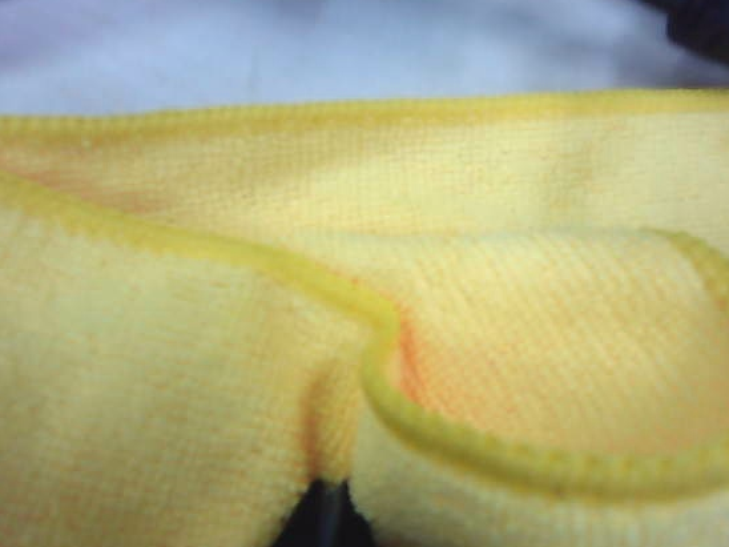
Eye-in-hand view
Input: What is the depth separation between the spot at column 91, row 466 and the spot at column 546, row 28, the farther of the two? Use mm.
Output: 37
Input: What's the 3D distance the spot at column 467, row 194 to the spot at column 637, row 493? Use mm.
Output: 69
Input: What's the length of the vector from the spot at column 91, row 466 to the spot at column 307, row 111? Use mm.
Output: 77
Input: Camera-to-spot at column 467, row 194 range? Use mm.
Output: 128
Input: camera to the spot at column 149, row 526 longer than camera to the spot at column 637, row 493?
Output: yes
